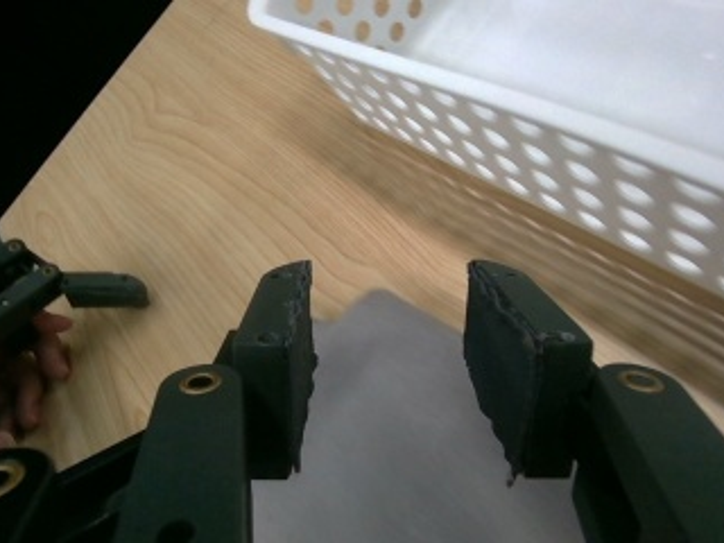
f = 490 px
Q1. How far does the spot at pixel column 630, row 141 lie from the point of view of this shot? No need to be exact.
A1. 10 cm

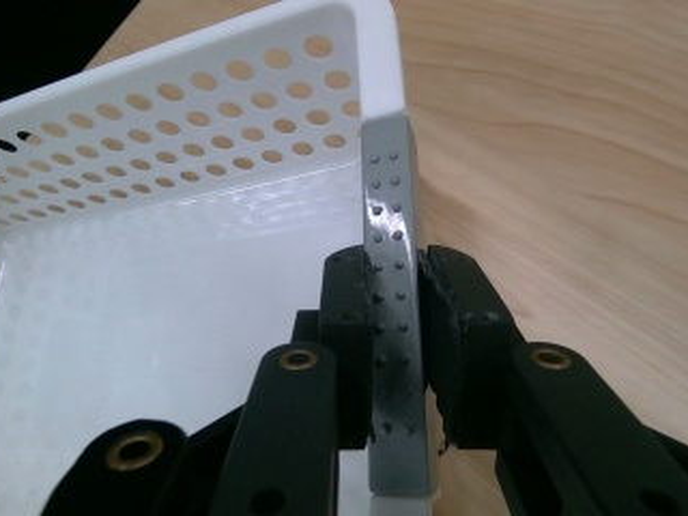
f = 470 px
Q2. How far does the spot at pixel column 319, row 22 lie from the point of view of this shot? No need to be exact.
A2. 13 cm

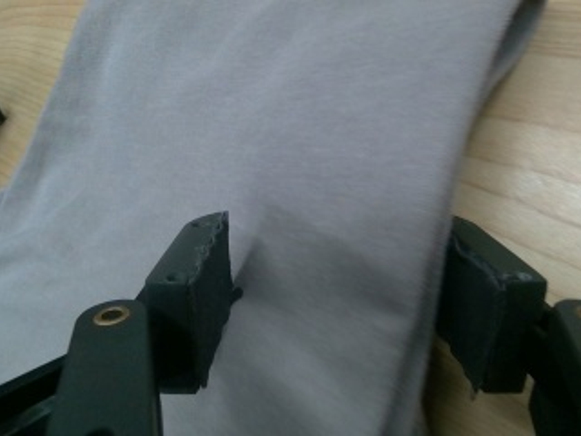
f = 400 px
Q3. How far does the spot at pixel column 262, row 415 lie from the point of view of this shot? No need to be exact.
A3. 10 cm

